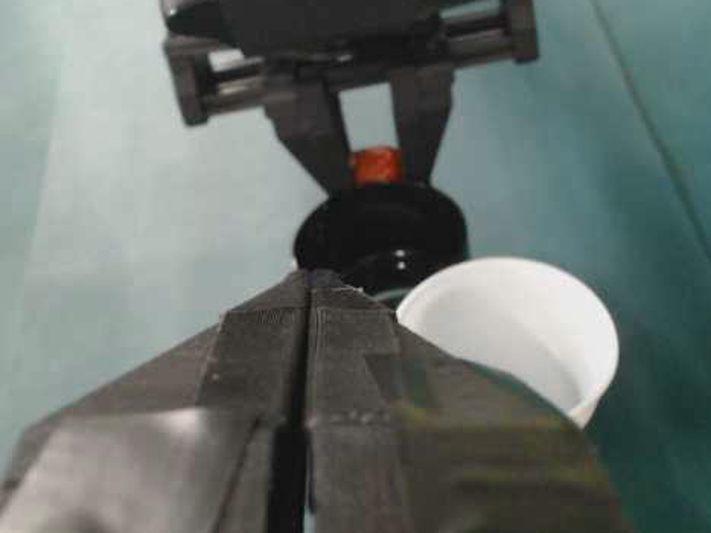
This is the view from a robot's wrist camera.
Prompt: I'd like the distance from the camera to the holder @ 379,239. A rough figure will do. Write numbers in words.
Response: forty-four centimetres

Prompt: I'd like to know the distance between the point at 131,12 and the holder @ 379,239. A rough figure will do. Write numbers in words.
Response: thirty-four centimetres

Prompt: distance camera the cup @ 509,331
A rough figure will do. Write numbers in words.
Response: thirty-eight centimetres

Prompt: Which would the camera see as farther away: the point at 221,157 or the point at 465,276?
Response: the point at 221,157

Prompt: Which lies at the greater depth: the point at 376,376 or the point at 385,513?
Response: the point at 376,376

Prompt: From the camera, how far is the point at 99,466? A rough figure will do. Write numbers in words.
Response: six centimetres

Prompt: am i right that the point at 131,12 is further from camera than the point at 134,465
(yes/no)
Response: yes

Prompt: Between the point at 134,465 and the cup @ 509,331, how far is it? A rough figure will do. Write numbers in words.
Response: thirty-three centimetres

